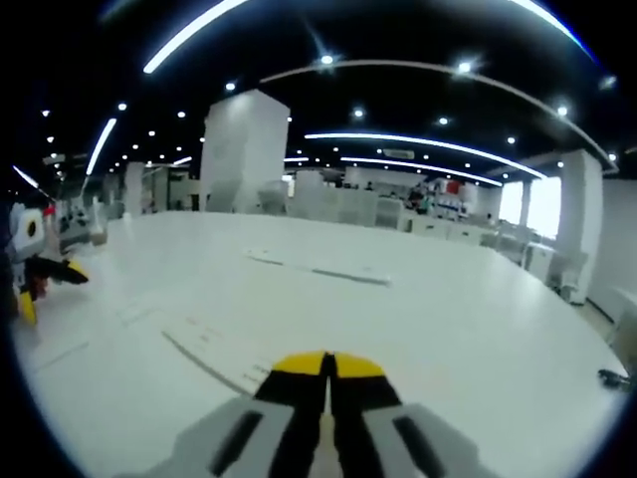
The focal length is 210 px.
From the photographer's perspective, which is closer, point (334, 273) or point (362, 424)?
point (362, 424)

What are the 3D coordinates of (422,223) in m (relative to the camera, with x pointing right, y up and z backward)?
(1.051, 0.326, -2.092)

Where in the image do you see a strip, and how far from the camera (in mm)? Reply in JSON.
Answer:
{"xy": [209, 360], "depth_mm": 128}

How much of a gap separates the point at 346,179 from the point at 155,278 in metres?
5.489

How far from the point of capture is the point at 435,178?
15.699 ft

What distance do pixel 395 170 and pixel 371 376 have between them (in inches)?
221.97

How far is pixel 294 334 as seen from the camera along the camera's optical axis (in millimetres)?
178

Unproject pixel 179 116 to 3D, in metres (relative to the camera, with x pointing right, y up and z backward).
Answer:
(-2.763, 2.610, -2.591)

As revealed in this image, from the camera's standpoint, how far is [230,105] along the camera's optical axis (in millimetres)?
2334

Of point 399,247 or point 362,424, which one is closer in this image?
point 362,424

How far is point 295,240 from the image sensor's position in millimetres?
517

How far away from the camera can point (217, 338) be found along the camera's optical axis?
0.511 feet

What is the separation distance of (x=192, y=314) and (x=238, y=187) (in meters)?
1.677

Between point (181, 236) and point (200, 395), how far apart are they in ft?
1.798

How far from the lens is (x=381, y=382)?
0.245 feet

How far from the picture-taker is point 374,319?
8.19 inches

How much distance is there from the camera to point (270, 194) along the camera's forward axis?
7.845 ft
